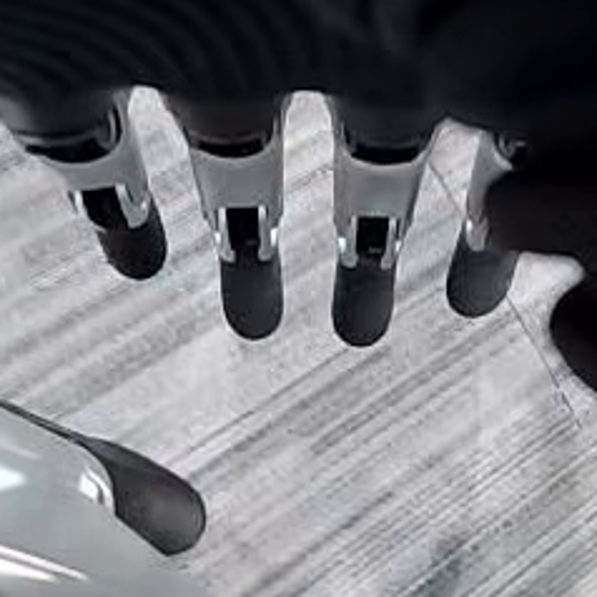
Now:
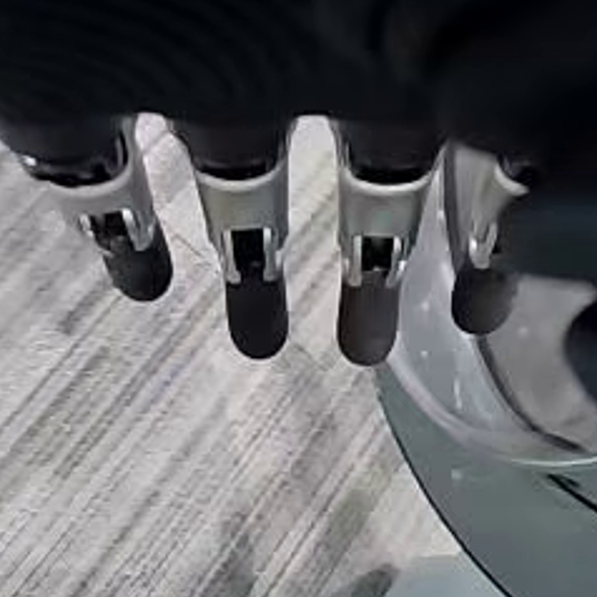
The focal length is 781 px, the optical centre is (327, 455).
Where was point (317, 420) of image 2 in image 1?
[558, 472]
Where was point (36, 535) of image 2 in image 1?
[278, 497]
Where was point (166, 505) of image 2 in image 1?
[396, 507]
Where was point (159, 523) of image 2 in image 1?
[385, 522]
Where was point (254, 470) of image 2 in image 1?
[484, 501]
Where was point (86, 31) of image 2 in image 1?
on the gripper
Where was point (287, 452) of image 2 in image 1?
[520, 494]
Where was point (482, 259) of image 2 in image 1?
on the gripper
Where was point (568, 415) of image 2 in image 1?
out of view
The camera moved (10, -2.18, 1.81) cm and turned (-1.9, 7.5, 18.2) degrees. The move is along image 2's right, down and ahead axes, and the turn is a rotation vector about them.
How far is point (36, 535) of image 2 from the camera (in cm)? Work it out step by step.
Same point in image 1: (278, 497)
Lens distortion: small
With the camera's turn undone = (278, 497) rotated by (1.9, -7.5, -18.2) degrees = (188, 502)
Disparity in x = 188 − 36 = 152 px
Pixels from centre = 188 − 327 = -139 px
Depth = (focal length × move right − pixels from centre × move ahead) ÷ disparity = (781 × 10 − (-139) × 1.81) ÷ 152 = (7810 − (-251.59)) ÷ 152 = 8061.59 ÷ 152 = 53.0 cm
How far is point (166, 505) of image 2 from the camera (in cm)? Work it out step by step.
Same point in image 1: (396, 507)
Lens distortion: small
With the camera's turn undone = (396, 507) rotated by (1.9, -7.5, -18.2) degrees = (304, 473)
Disparity in x = 304 − 166 = 138 px
Pixels from centre = 304 − 327 = -23 px
Depth = (focal length × move right − pixels from centre × move ahead) ÷ disparity = (781 × 10 − (-23) × 1.81) ÷ 138 = (7810 − (-41.63)) ÷ 138 = 7851.63 ÷ 138 = 56.9 cm
